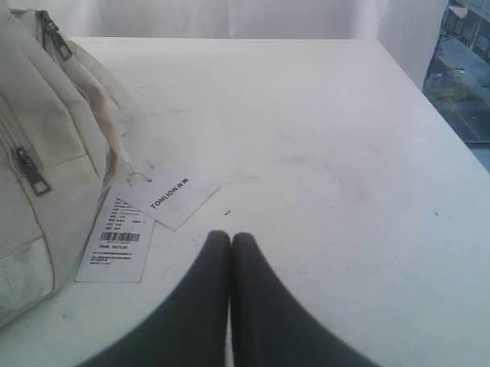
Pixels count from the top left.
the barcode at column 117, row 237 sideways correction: left: 9.2 cm
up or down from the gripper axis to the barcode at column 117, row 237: down
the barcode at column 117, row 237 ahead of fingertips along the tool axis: 18.7 cm
